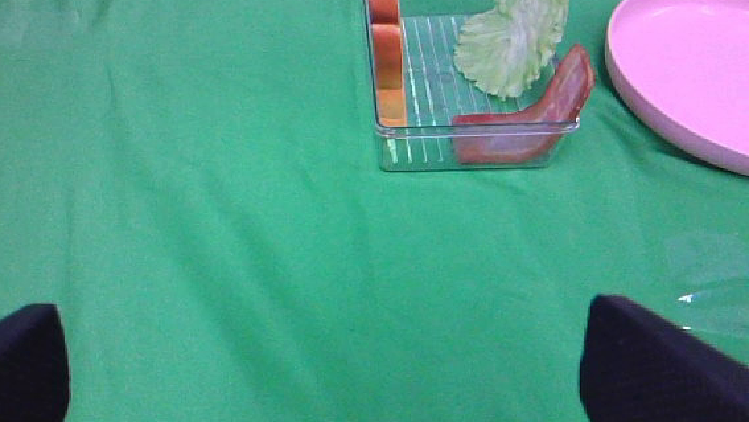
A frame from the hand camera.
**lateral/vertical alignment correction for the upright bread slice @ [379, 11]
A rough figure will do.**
4cm right, 2cm up

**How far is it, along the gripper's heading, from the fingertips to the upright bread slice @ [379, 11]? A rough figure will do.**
32cm

